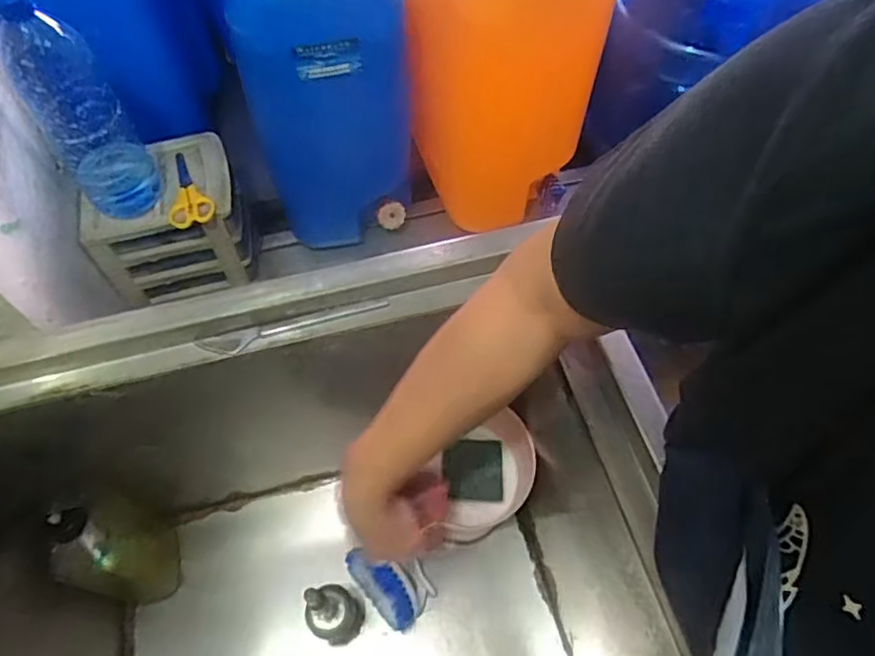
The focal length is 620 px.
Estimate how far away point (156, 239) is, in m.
0.704
